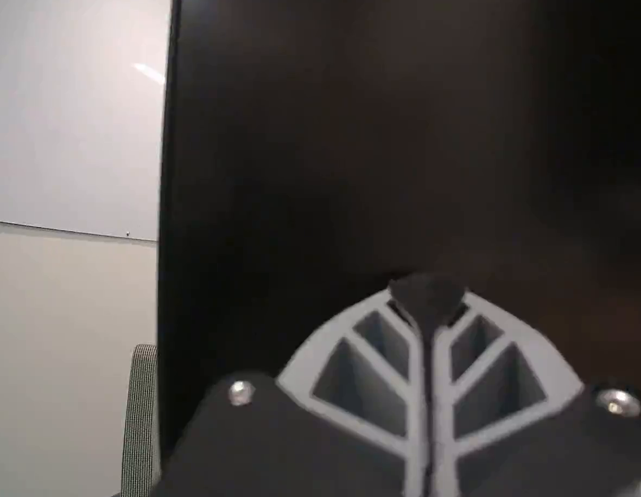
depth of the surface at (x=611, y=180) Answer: about 14.8 centimeters
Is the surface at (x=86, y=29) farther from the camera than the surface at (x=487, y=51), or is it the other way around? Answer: the surface at (x=86, y=29)
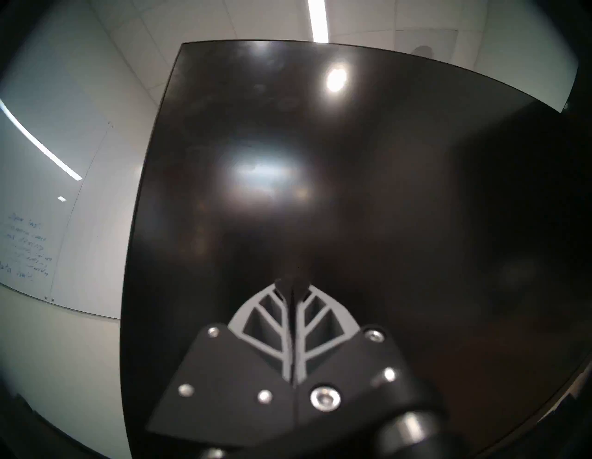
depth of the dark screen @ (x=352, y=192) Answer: about 14.8 centimeters
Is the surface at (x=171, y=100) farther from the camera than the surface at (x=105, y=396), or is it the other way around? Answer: the surface at (x=105, y=396)
